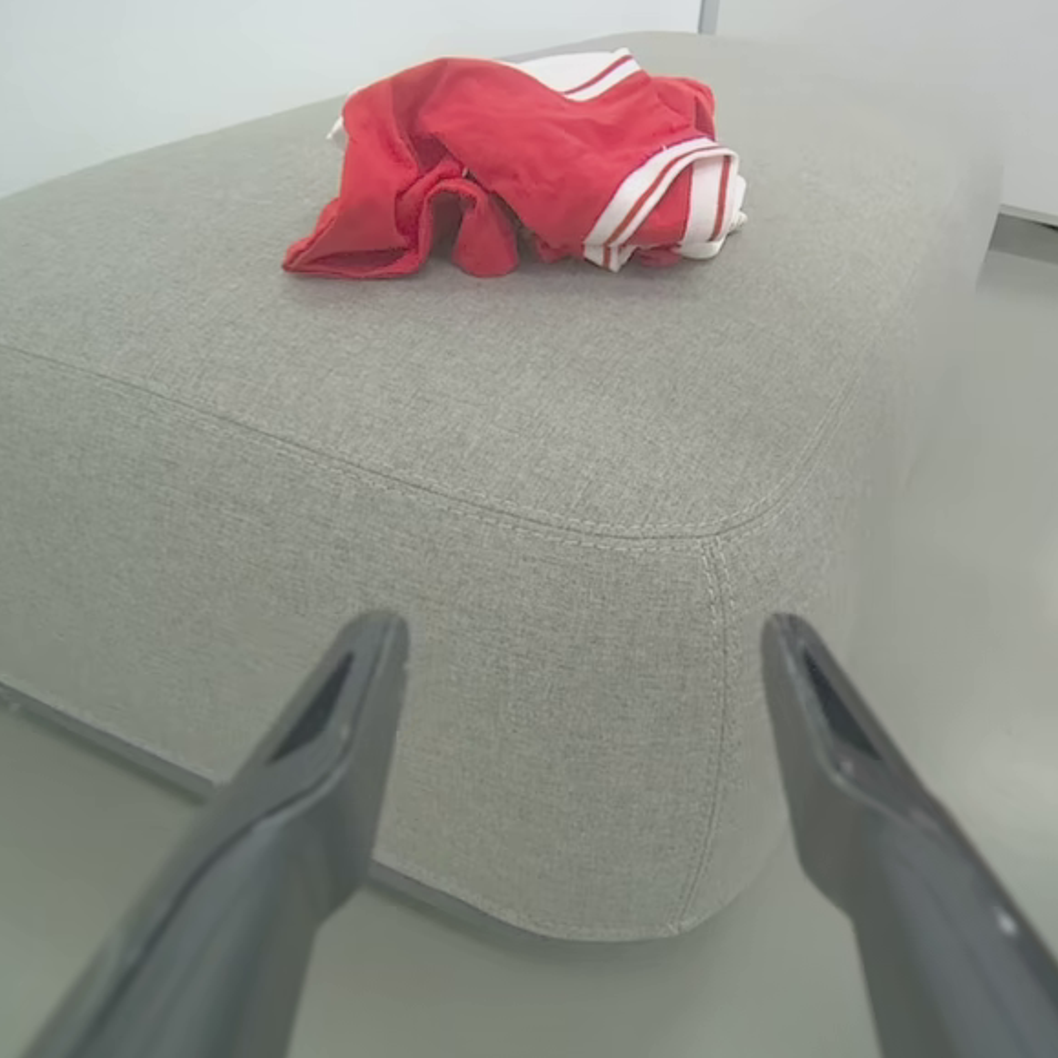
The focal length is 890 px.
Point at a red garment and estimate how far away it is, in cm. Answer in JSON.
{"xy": [518, 161], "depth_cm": 38.8}
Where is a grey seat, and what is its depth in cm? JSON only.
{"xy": [426, 404], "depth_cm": 36.3}
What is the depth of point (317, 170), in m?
0.517
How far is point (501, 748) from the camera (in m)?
0.365
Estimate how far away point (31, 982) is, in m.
0.512
